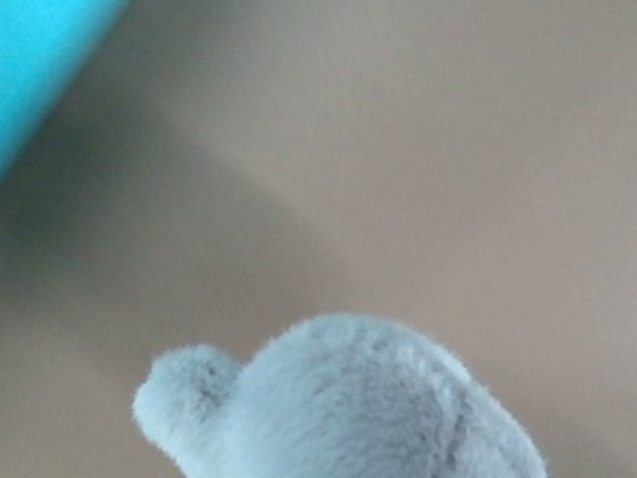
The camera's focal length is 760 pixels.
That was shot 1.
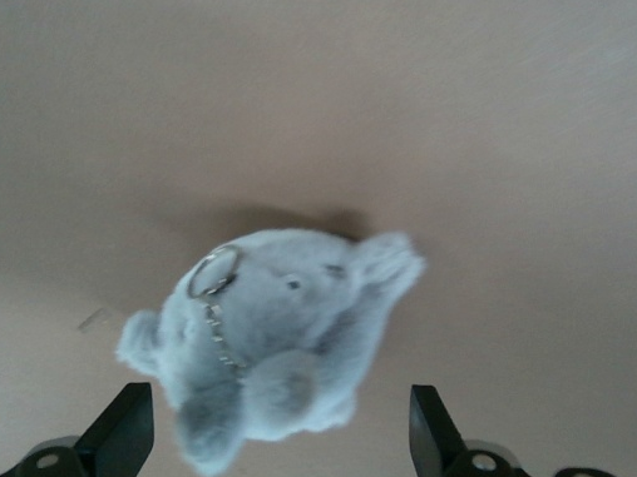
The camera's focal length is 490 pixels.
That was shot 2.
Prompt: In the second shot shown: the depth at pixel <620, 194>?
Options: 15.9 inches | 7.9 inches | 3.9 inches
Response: 7.9 inches

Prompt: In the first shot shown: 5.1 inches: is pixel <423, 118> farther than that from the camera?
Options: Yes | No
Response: Yes

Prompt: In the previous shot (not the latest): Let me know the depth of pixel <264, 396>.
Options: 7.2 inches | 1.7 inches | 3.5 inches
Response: 7.2 inches

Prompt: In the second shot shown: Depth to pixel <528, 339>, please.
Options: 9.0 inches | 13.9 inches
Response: 9.0 inches

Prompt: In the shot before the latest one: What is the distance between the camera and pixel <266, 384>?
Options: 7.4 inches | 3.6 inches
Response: 7.4 inches

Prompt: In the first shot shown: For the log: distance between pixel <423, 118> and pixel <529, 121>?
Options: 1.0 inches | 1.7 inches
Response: 1.7 inches

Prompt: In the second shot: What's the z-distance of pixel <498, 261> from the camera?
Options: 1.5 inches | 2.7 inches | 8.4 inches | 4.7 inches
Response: 8.4 inches

